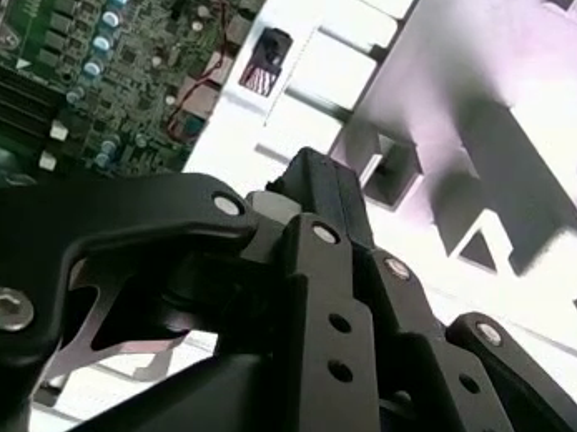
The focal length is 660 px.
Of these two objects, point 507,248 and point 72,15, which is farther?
point 507,248

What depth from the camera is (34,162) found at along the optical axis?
368 millimetres

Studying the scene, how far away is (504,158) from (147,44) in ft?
0.626

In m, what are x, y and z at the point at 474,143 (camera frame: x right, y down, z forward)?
(0.103, -0.040, 0.368)

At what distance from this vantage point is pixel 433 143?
0.382 metres

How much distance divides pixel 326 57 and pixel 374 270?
256 millimetres

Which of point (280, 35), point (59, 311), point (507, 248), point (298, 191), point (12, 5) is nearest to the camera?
point (59, 311)

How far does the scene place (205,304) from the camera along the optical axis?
0.112m

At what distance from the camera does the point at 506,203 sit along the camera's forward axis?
30.7 cm

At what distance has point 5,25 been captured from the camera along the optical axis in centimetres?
33.5

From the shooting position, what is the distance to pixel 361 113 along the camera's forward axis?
37.4cm

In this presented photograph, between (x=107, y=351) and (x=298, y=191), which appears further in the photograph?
(x=298, y=191)

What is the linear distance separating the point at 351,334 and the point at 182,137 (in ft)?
0.941

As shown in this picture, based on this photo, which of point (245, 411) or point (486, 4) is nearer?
point (245, 411)

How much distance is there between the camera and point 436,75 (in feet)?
1.189

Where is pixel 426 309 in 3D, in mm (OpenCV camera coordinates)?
(25, 17, 120)

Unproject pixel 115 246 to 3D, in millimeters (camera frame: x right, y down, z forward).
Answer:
(-25, 5, 95)

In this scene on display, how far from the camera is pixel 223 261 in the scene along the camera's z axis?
11.1 cm

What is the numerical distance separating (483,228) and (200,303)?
32.7 cm

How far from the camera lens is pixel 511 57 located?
1.168 feet

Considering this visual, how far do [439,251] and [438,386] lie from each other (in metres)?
0.340

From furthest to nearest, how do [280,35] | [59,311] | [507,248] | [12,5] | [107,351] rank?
1. [507,248]
2. [12,5]
3. [280,35]
4. [107,351]
5. [59,311]

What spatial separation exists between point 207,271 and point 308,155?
6.1 centimetres
